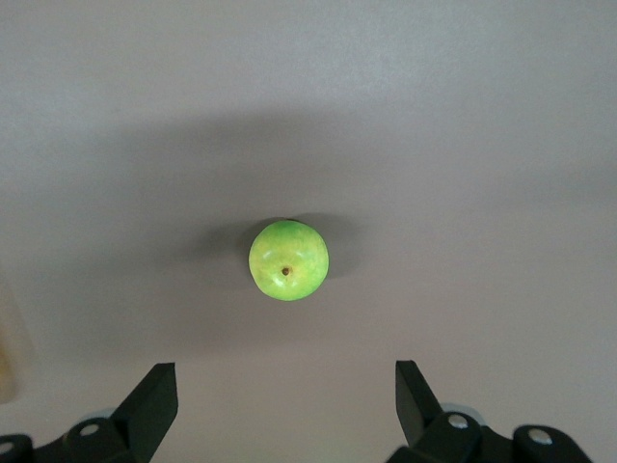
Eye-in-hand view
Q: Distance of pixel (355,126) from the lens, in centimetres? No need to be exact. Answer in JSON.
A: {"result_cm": 38}
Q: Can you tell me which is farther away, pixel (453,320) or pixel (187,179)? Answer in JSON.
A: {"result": "pixel (453,320)"}
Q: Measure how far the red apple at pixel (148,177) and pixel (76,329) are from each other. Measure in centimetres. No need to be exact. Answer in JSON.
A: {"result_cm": null}
